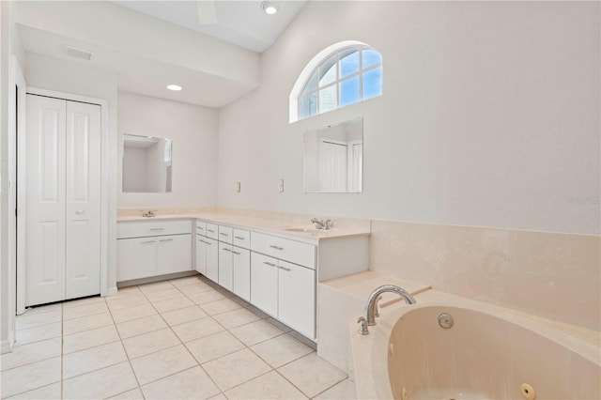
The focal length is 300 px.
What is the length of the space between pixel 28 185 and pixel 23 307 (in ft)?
3.76

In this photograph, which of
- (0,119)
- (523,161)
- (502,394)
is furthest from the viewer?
(0,119)

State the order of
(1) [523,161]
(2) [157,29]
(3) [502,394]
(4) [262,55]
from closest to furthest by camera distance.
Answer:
1. (3) [502,394]
2. (1) [523,161]
3. (2) [157,29]
4. (4) [262,55]

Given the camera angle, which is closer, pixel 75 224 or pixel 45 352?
pixel 45 352

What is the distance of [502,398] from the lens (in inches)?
52.9

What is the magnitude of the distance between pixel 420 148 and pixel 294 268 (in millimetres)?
1256

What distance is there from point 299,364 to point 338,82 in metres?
2.38

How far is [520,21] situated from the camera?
160 cm

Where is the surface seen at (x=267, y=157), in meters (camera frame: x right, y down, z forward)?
(-0.40, -0.52, 3.60)

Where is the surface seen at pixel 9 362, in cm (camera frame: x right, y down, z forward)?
(-193, 108, 196)

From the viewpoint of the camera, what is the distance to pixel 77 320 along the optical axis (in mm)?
2633

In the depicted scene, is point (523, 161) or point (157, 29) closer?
point (523, 161)

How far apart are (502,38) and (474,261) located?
1291mm

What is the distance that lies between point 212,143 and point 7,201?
9.22ft

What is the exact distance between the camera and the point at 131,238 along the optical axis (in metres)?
3.52

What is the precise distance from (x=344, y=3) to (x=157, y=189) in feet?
10.7

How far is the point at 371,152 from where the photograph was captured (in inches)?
94.0

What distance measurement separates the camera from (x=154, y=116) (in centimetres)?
412

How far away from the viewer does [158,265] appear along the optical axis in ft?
12.2

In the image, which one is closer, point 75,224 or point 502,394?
point 502,394

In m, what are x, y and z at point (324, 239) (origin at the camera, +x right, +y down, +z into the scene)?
(0.17, 0.28, 2.10)

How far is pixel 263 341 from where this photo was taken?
7.57 ft

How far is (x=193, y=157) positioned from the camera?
4496 millimetres
